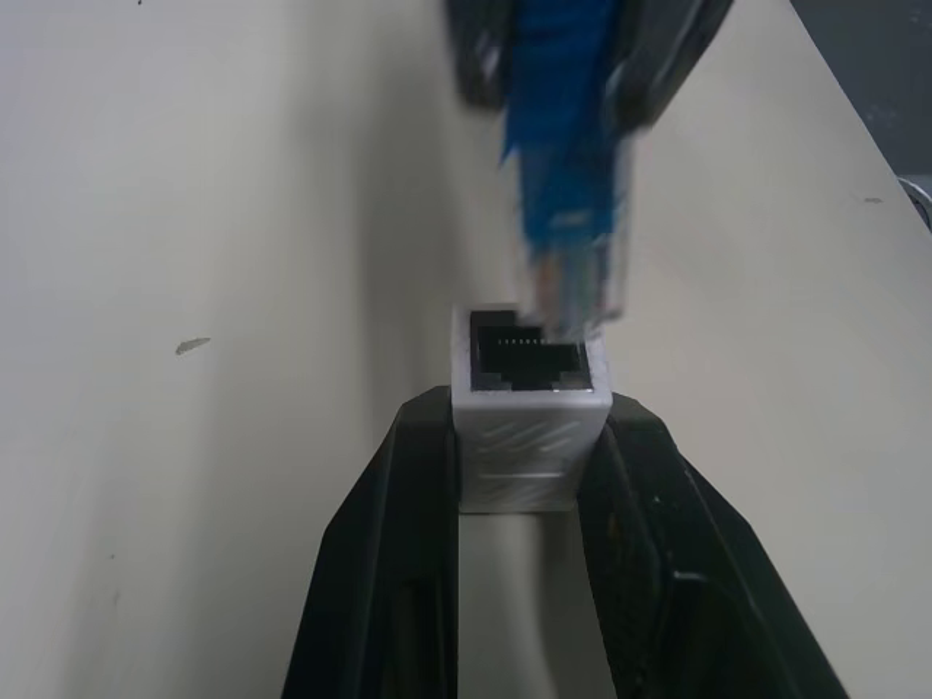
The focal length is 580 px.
gripper aperture needed for the white coupler near (527, 395) in meters? Number only. -> 0.020
Could you estimate how far the white coupler near (527, 395) is from the camera in meters? Number only. -> 0.073
